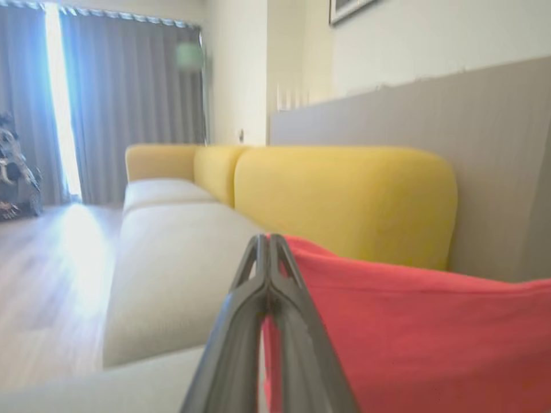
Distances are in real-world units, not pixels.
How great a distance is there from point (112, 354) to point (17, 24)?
378.6 cm

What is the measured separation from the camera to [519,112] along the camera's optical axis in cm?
67.2

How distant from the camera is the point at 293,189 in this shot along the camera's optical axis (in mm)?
1027

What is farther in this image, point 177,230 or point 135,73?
point 135,73

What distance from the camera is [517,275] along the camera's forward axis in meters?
0.694

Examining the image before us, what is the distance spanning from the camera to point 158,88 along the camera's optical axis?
3.363 m

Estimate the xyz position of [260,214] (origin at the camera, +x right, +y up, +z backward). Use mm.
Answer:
(-69, -39, -1304)

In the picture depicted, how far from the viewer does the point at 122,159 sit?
333.0 centimetres

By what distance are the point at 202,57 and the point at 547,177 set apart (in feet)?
10.817

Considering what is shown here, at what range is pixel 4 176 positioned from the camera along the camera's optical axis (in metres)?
2.486

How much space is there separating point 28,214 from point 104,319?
7.503 ft

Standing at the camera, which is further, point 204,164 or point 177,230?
point 204,164

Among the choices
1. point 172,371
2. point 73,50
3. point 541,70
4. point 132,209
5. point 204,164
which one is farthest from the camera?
point 73,50

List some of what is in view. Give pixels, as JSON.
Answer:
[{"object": "red cloth", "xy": [443, 339]}]

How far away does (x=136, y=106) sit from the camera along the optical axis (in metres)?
3.295

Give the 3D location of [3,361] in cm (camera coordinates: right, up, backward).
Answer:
(-90.1, -51.2, -82.8)

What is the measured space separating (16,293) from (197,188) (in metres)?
1.266

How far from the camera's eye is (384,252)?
2.304 feet
